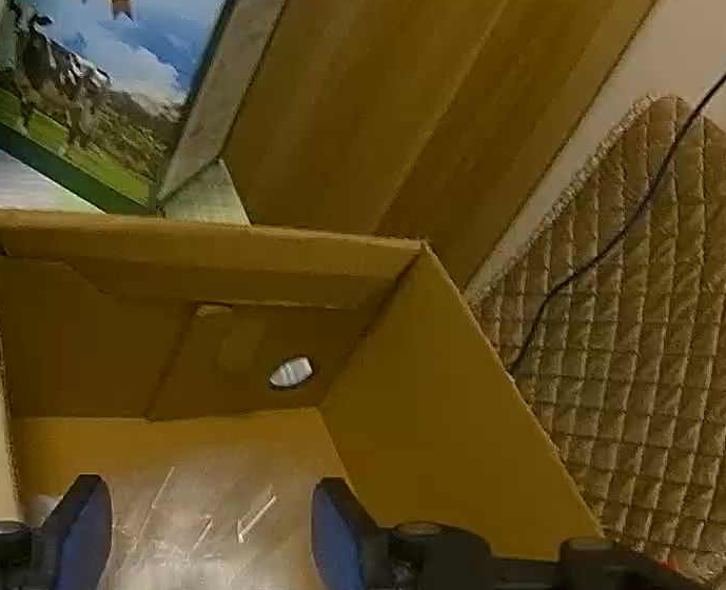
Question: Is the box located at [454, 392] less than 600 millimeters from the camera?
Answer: yes

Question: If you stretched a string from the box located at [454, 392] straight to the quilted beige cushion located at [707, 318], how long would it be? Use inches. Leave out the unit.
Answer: 17.0

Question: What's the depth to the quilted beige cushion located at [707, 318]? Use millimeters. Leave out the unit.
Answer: 692

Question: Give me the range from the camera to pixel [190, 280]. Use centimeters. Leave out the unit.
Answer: 32.8

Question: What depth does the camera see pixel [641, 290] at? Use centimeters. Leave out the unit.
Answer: 75.0

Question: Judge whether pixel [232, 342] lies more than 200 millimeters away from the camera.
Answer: yes

